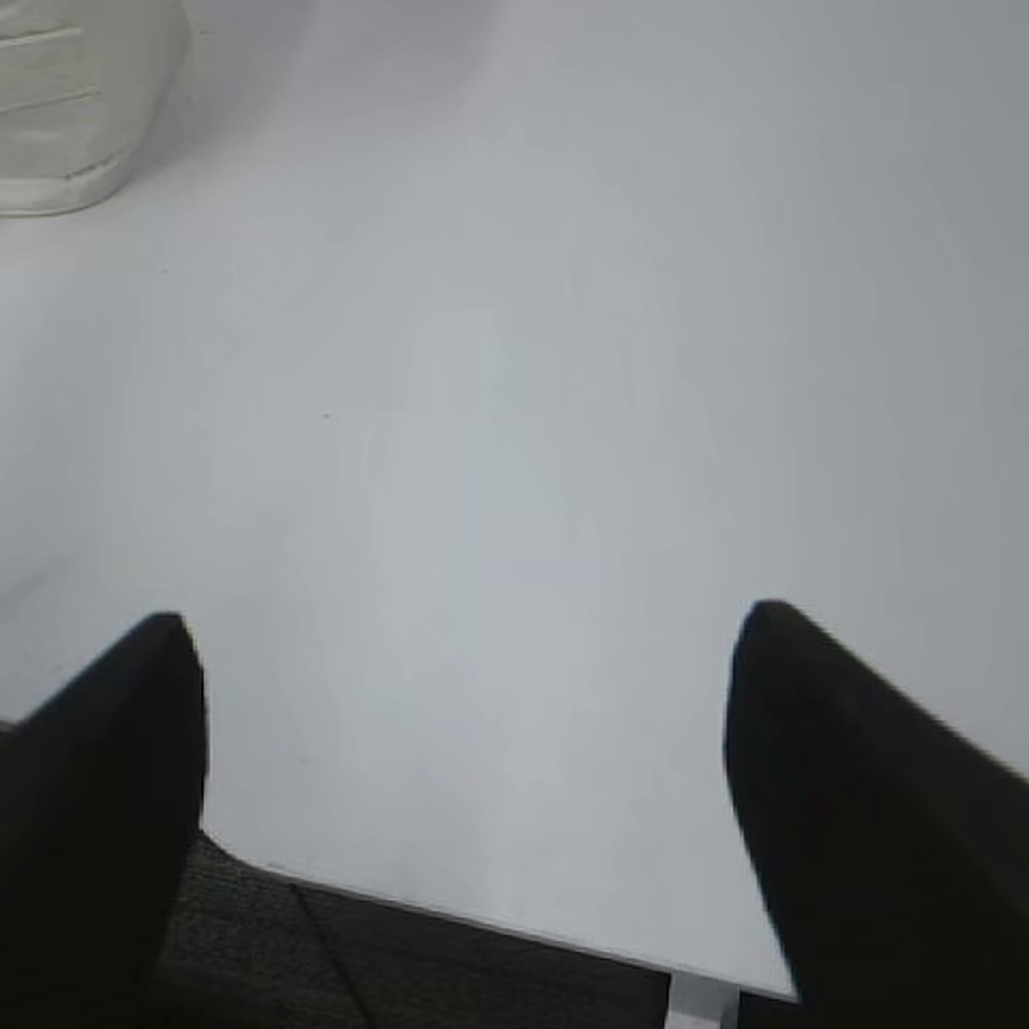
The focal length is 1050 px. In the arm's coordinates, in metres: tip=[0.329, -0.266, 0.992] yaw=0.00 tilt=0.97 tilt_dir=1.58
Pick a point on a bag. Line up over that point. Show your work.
Bag: at (37, 118)
Where the gripper would land: (480, 928)
Offset right in the picture ≈ -0.150 m
Offset up in the picture ≈ 0.261 m
Picture right, in the arm's axes = (cos(yaw), sin(yaw)) = (cos(0.00), sin(0.00)) = (1.000, 0.000)
Picture up, in the arm's axes = (-sin(yaw), cos(yaw)) = (0.000, 1.000)
Move = offset right × picture right + offset up × picture up = -0.150 × (1.000, 0.000) + 0.261 × (0.000, 1.000) = (-0.150, 0.261) m
Goal = tip + move = (0.329, -0.266) + (-0.150, 0.261) = (0.179, -0.005) m
Distance to move = √((-0.150)² + 0.261²) = 0.301 m
Lined up already (within 0.02 m)? 0.301 ≥ 0.02, so no
